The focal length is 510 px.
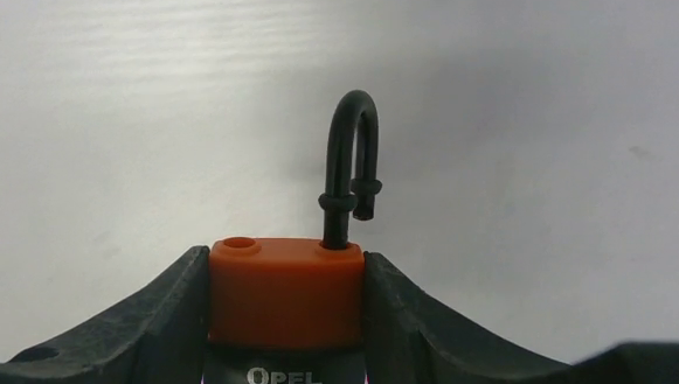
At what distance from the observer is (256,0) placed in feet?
0.629

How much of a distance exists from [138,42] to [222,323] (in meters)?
0.125

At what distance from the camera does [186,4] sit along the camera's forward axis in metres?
0.192

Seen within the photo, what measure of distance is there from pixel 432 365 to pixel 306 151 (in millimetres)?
148

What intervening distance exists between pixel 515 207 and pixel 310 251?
117mm

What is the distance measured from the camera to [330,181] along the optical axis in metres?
0.138

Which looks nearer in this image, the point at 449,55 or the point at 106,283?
the point at 449,55

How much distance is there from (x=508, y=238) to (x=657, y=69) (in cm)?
8.5

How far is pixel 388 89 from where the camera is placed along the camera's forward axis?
0.203 m

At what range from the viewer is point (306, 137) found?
0.687 feet

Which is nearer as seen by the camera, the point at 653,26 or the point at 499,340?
the point at 499,340

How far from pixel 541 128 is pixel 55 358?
19.3 cm

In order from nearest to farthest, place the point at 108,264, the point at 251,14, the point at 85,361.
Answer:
the point at 85,361 → the point at 251,14 → the point at 108,264

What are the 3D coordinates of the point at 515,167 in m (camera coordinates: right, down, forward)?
(0.072, -0.010, 0.215)

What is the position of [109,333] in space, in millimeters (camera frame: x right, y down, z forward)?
(-38, 23, 80)

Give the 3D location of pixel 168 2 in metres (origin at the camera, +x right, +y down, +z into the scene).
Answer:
(-0.066, -0.073, 0.191)

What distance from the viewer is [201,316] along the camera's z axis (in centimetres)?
12.0

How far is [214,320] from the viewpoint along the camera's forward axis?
13.0cm

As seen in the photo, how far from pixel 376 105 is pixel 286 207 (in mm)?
57

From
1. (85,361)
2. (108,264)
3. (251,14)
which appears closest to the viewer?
(85,361)

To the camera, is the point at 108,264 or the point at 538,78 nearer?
the point at 538,78

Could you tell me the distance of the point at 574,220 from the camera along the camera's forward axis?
223 millimetres

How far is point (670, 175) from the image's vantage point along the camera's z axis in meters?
0.216
